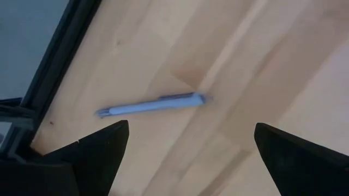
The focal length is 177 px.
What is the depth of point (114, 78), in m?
0.21
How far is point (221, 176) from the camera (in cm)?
20.6
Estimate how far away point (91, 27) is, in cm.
20.3
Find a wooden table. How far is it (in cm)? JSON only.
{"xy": [261, 64], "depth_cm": 18.6}
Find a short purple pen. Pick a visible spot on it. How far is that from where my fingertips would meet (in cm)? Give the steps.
Where the fingertips would meet: at (192, 130), depth: about 11.0 cm
Short purple pen: at (153, 105), depth: about 20.4 cm
Forward = object depth - fingertip depth = 20.4 - 11.0 = 9.4 cm
Right of the fingertips: about -3.7 cm
Down from the fingertips: about -1.3 cm
Straight-line distance = sqrt(forward^2 + right^2 + down^2) = sqrt(9.4^2 + (-3.7)^2 + (-1.3)^2) = 10.2 cm
